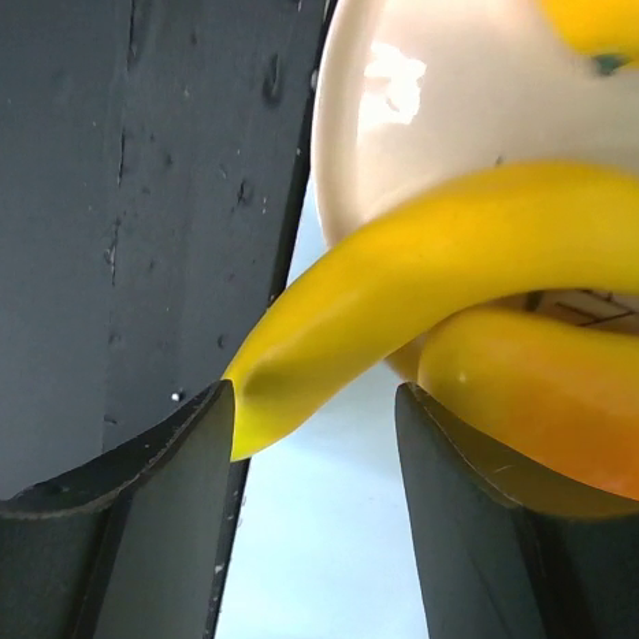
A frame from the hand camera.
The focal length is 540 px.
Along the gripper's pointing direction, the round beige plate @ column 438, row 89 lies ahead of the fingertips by 0.07 m.
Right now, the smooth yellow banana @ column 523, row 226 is 0.07 m from the gripper tips.
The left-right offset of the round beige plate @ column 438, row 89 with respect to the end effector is 0.04 m right.
